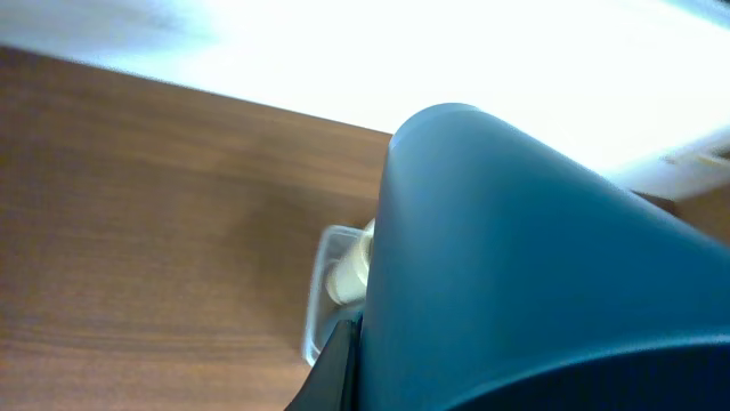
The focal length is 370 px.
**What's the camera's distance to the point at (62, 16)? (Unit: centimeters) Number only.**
51.0

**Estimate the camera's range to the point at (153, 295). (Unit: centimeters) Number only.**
49.3

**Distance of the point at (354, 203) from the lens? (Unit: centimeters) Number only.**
64.8

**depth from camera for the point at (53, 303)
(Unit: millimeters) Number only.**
453

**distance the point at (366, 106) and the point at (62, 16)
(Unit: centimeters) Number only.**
46.1

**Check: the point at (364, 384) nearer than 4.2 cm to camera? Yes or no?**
no

